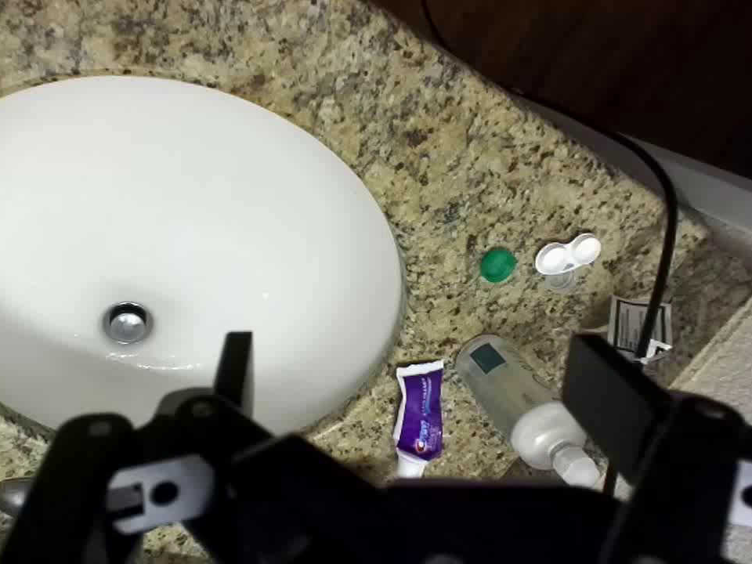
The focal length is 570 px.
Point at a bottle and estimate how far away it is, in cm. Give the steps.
Location: (534, 421)
Opposite edges: (503, 435), (552, 396)
Apparent size = √((552 − 503)² + (435 − 396)²) = 63 px
Actual size ≈ 5.2 cm
Distance from the camera = focal length × actual size / apparent size = 570 × 5.2 / 63 = 47.0 cm
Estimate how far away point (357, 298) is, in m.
0.51
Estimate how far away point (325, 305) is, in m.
0.51
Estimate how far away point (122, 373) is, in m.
0.50
